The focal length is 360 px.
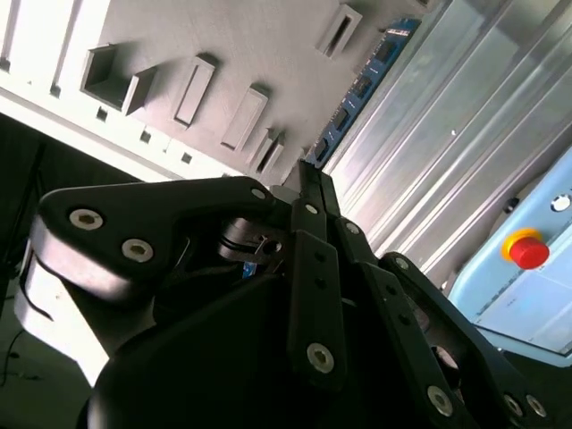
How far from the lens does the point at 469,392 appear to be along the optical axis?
9.1 cm

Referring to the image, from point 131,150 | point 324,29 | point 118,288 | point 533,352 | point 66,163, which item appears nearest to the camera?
point 118,288

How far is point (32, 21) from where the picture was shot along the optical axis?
0.879 ft

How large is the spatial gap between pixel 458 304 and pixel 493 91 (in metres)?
0.206

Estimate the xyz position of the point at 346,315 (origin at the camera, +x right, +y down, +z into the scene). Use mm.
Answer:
(16, 27, 93)

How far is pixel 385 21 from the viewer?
265 millimetres

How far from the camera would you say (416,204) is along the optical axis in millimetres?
350

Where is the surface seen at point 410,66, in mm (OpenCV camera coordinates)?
(103, -119, 287)

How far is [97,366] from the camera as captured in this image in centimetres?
6.8

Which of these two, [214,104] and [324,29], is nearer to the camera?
[324,29]

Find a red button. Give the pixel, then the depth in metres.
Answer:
(527,251), 0.306 metres

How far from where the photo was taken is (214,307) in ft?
0.246

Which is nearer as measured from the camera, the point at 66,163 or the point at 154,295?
the point at 154,295

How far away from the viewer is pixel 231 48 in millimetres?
273

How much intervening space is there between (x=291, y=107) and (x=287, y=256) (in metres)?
0.221

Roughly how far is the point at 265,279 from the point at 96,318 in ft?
0.126

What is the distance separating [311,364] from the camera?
0.216 feet

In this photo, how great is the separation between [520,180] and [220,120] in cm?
28.9
